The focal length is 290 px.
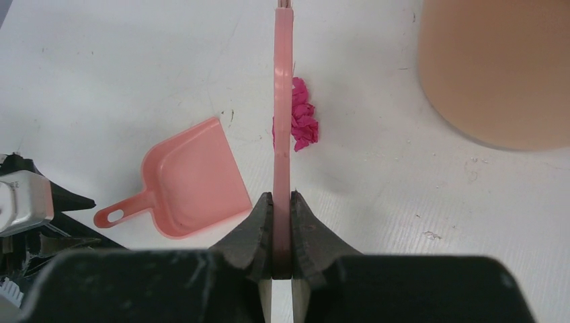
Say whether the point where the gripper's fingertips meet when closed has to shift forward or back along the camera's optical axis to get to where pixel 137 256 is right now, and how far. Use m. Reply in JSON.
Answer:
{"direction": "back", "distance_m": 0.116}

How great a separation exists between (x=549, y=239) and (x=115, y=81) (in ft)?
2.045

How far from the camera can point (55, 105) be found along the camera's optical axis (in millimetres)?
525

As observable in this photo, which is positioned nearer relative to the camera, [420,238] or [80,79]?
[420,238]

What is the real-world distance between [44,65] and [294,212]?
67.9 centimetres

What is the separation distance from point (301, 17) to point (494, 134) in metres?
0.283

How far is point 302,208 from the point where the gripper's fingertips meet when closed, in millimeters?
35

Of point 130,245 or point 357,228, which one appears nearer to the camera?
point 357,228

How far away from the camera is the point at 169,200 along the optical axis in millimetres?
415

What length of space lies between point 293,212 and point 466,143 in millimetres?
287

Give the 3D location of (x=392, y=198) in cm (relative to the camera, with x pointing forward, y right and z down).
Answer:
(32.8, 12.1, 3.9)

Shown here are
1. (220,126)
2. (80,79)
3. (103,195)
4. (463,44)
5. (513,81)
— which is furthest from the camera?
(80,79)

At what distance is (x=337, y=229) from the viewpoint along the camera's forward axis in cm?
34.0

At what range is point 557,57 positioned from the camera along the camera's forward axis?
0.985ft

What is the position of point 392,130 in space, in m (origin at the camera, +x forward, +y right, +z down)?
(0.342, 0.126, -0.040)

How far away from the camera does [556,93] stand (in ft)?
0.966

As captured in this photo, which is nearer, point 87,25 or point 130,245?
point 130,245

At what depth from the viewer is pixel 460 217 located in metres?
0.305

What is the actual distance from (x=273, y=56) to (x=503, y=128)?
0.291m

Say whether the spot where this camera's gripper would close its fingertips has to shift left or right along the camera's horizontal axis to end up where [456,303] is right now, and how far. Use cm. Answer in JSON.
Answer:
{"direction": "right", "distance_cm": 1.9}

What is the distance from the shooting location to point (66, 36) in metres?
0.552

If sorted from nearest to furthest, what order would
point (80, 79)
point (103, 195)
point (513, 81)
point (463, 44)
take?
1. point (513, 81)
2. point (463, 44)
3. point (103, 195)
4. point (80, 79)

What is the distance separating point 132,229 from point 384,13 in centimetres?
45.9

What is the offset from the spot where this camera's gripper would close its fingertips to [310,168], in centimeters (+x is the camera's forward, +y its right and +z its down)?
(21.4, 3.2, -1.2)

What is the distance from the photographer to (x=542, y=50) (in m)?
0.305

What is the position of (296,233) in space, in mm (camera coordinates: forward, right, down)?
(92, 3, 22)

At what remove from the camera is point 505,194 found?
29.7 cm
